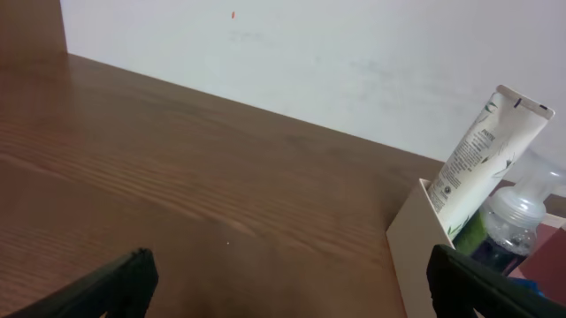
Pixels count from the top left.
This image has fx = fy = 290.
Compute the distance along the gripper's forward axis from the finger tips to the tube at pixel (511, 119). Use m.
Approximately 0.168 m
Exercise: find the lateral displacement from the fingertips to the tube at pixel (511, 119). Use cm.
19.9 cm right
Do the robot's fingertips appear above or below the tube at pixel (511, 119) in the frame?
Below
